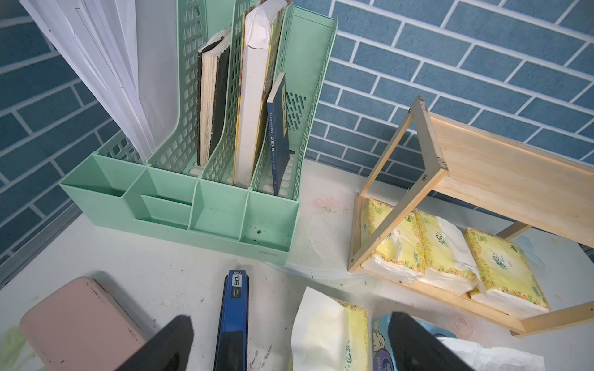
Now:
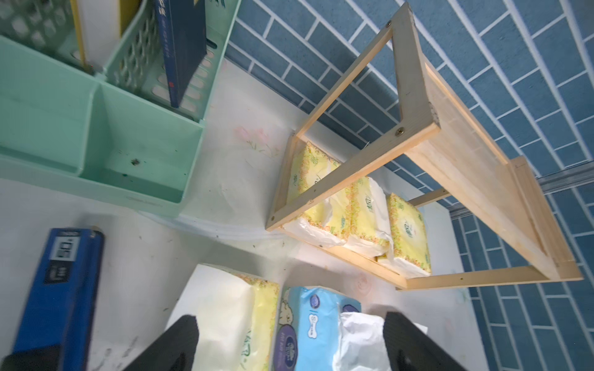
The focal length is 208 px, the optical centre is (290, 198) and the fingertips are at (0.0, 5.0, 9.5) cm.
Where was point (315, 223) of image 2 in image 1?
[389, 259]
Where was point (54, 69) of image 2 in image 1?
[232, 190]
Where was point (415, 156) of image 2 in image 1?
[442, 190]
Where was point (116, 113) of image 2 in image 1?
[252, 205]
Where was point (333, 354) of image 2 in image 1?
out of view
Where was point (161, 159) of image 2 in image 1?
[272, 228]
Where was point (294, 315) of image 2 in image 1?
[385, 338]
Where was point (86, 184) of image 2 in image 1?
[242, 245]
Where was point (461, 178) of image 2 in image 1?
[494, 197]
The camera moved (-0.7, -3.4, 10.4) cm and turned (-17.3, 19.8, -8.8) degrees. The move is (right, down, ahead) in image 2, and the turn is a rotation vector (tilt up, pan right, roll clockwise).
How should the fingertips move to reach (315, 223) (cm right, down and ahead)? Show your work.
Match in image 1: (389, 259)
Lens distortion: small, but non-square pixels can throw off triangulation
Estimated depth ≈ 26.7 cm
Right of the camera ≈ 3.2 cm
Down from the camera ≈ 3.0 cm
From the fingertips = (right, down, depth) − fingertips = (3.2, 3.0, 26.7) − (0.0, 5.0, 9.5) = (3.2, -2.0, 17.2) cm
Between the fingers? no
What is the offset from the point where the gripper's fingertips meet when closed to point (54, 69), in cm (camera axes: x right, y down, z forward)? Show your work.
Match in image 1: (232, 190)
Lens distortion: small
With the camera's turn undone = (232, 190) rotated by (17.3, -19.8, 8.8) degrees = (142, 98)
Parallax in x = 142 − 54 = 88 px
Pixels from centre = 142 − 290 = -148 px
Depth = (focal length × move right − pixels from centre × move ahead) ÷ parallax = (208 × (-0.7) − (-148) × 10.4) ÷ 88 = (-145.6 − (-1539.2)) ÷ 88 = 1393.6 ÷ 88 = 15.8 cm
Right of the camera ≈ -17.8 cm
Down from the camera ≈ -9.3 cm
From the fingertips = (right, down, depth) − fingertips = (-17.8, -9.3, 15.8) − (0.0, 5.0, 9.5) = (-17.8, -14.3, 6.3) cm
Between the fingers? no
